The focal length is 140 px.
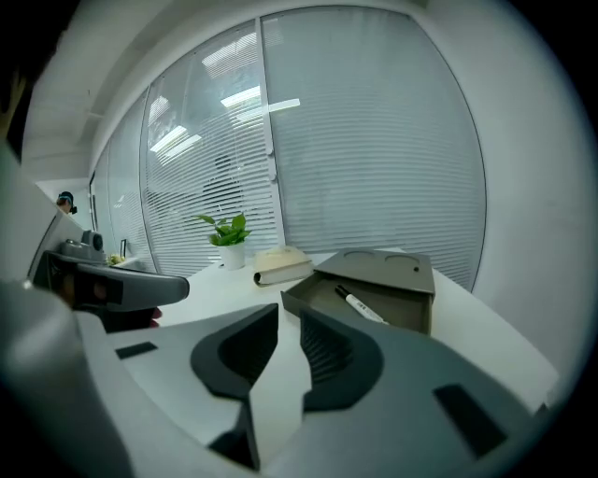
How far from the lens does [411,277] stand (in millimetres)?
208

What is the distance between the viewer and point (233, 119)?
51.4 cm

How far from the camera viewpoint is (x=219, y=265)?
550 mm

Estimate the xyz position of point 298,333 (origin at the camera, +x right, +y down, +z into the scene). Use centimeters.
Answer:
(0.3, 15.0, 19.5)

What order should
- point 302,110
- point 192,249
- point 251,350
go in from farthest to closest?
point 192,249
point 302,110
point 251,350

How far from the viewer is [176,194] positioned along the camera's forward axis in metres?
0.64

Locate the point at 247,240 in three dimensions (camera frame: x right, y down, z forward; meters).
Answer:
(-0.225, 0.012, 0.624)

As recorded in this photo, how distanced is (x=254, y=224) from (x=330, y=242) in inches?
13.14

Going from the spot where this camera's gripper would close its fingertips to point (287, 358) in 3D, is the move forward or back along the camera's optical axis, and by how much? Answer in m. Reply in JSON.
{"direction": "forward", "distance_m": 0.047}

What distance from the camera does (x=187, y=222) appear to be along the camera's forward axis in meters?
0.66

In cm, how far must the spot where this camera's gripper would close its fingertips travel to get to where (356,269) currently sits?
22.5

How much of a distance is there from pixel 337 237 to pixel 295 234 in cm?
17.5

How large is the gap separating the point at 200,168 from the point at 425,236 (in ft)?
3.64

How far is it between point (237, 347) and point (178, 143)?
3.350ft

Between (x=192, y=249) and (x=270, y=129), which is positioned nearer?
(x=270, y=129)

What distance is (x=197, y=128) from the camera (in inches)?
21.44

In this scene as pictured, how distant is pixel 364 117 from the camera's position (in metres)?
0.43

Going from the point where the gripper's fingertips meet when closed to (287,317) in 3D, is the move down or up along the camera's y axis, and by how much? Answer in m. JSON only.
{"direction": "down", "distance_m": 0.092}

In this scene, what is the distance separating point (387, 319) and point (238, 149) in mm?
751

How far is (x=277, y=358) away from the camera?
0.15 metres

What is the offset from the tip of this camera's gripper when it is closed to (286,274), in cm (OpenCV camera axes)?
(-1.9, 4.3, 25.7)

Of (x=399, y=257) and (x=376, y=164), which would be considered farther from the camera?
(x=376, y=164)

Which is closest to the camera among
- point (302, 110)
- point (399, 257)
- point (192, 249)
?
point (399, 257)

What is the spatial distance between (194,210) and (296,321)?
735mm

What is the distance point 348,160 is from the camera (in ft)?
1.60

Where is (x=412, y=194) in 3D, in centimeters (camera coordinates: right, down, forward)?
(47.7, -17.7, 47.0)

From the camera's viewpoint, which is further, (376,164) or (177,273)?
(177,273)
